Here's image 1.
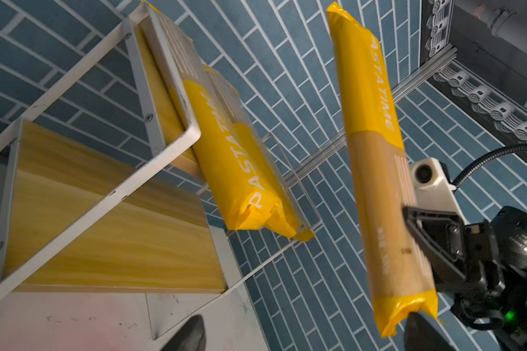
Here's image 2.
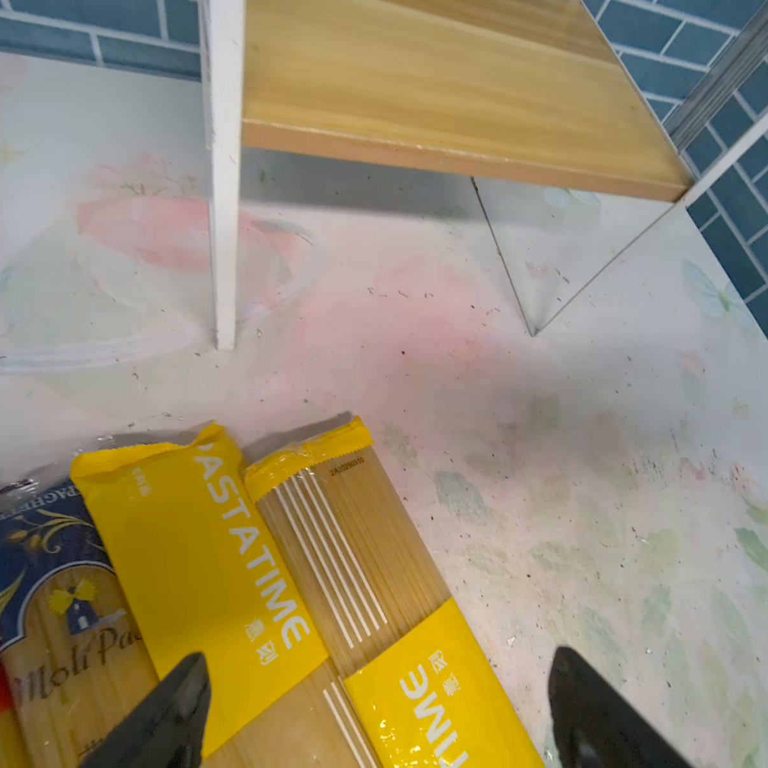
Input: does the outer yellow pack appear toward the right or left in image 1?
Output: Right
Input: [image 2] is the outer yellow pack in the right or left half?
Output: Left
